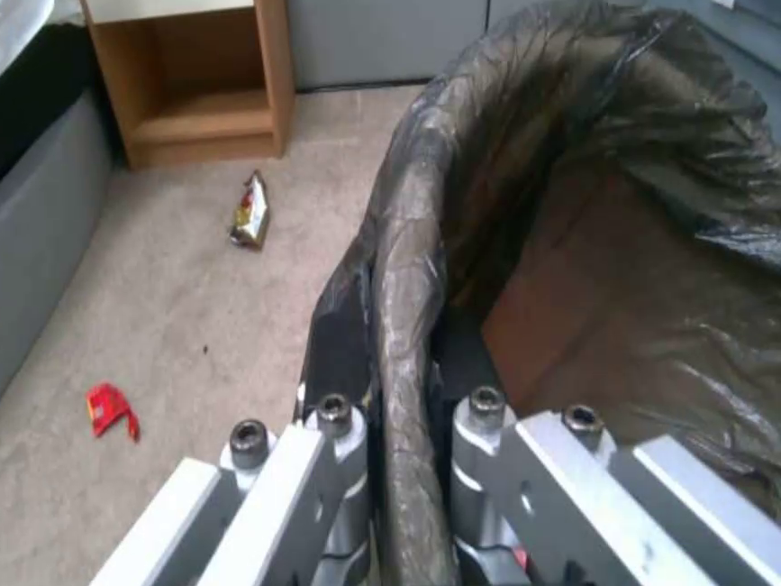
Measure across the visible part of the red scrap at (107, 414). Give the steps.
True size ≈ 5.9 cm
Edge pixels: (91, 419), (131, 409)
Size in the image = √((131 - 91)² + (419 - 409)²) = 41 px
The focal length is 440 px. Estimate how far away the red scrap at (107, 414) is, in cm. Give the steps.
Distance from the camera = focal length × true size / size in the image = 440 × 5.9 / 41 = 63.3 cm
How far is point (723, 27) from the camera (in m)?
0.831
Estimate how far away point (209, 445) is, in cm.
64.1
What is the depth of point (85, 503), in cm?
59.3
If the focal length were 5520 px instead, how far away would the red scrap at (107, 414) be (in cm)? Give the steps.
Distance from the camera = focal length × true size / size in the image = 5520 × 5.9 / 41 = 794.3 cm
